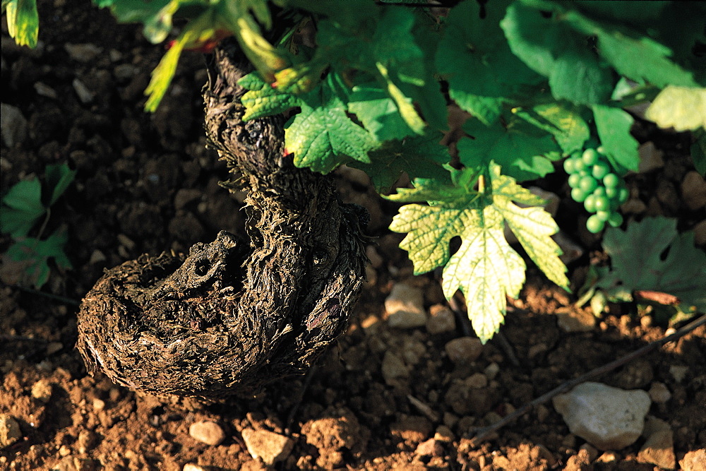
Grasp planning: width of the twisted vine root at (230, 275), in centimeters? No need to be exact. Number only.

19

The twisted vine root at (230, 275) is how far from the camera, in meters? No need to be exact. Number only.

0.70

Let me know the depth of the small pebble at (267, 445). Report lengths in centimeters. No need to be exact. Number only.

76

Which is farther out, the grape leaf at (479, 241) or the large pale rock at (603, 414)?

large pale rock

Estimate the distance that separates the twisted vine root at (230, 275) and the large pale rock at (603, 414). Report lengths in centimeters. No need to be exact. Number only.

33

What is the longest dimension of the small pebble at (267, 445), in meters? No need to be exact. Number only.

0.04

